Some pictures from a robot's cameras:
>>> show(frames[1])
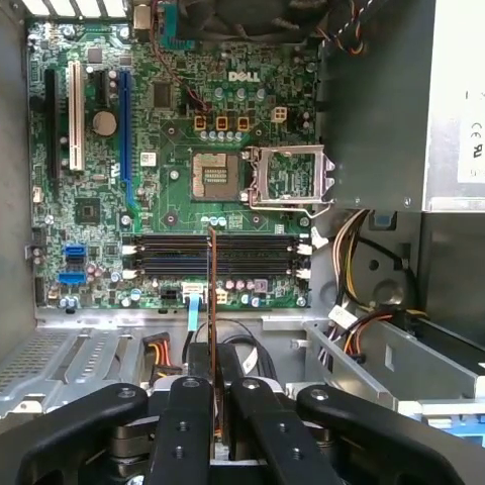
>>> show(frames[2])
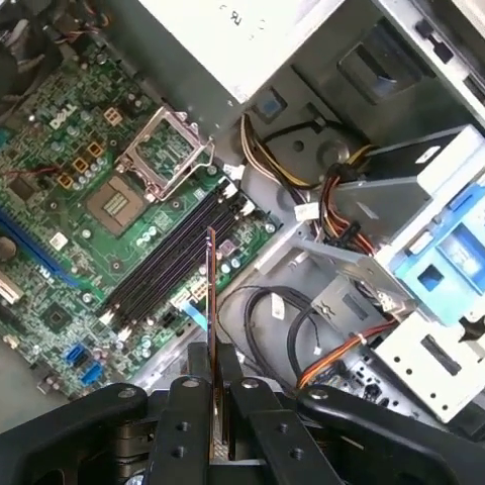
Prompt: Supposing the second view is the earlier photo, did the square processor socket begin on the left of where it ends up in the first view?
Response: yes

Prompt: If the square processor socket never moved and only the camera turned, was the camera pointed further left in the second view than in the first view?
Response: no

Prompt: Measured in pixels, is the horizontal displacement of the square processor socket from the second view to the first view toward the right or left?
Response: right

